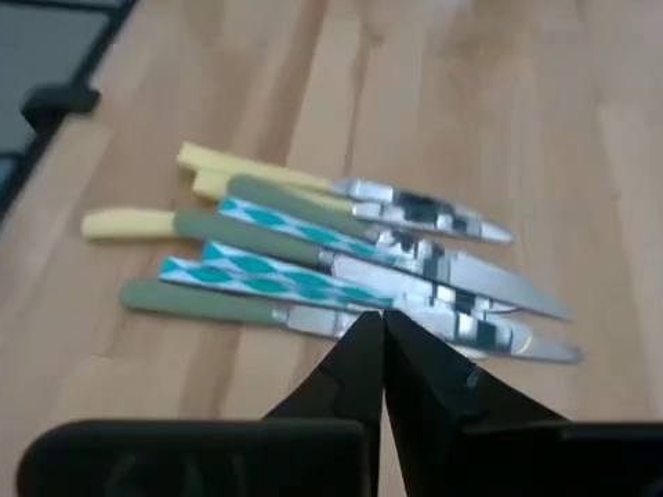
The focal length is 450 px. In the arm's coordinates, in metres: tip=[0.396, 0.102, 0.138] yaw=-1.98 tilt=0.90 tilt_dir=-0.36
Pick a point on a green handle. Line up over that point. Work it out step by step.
Green handle: pixel (151, 296)
Where the gripper would land: (376, 430)
Offset right in the picture ≈ -0.135 m
Offset up in the picture ≈ 0.077 m
Picture right, in the arm's axes = (cos(yaw), sin(yaw)) = (cos(-1.98), sin(-1.98)) = (-0.398, -0.917)
Picture up, in the arm's axes = (-sin(yaw), cos(yaw)) = (0.917, -0.398)
Move = offset right * picture right + offset up * picture up = -0.135 * (-0.398, -0.917) + 0.077 * (0.917, -0.398) = (0.124, 0.093) m
Target = tip + move = (0.396, 0.102) + (0.124, 0.093) = (0.520, 0.195) m
Distance to move = sqrt(0.124^2 + 0.093^2) = 0.155 m
Lined up to begin with (within 0.02 m)? 0.155 >= 0.02, so no
